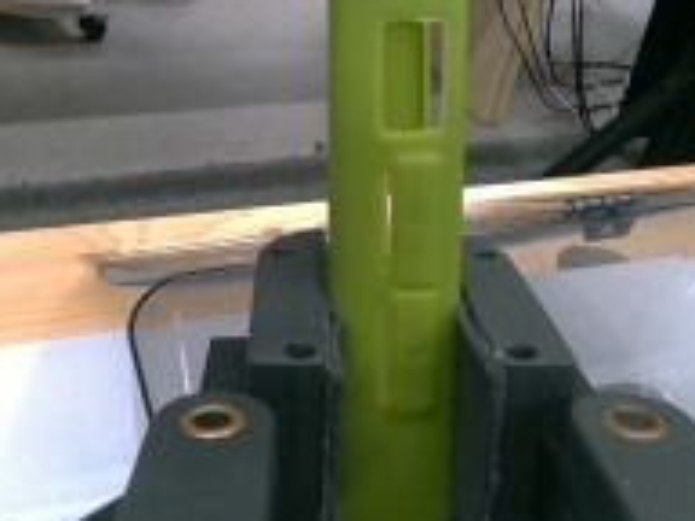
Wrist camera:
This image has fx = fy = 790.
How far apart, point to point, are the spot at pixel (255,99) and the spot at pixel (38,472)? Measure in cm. 148.2cm.
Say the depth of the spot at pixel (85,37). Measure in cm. 179.7cm.
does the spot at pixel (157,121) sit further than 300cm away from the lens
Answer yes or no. No.
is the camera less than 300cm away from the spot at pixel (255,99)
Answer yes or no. Yes.
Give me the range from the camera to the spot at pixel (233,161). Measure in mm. 1509mm.
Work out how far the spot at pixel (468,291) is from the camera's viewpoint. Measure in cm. 9.4cm.
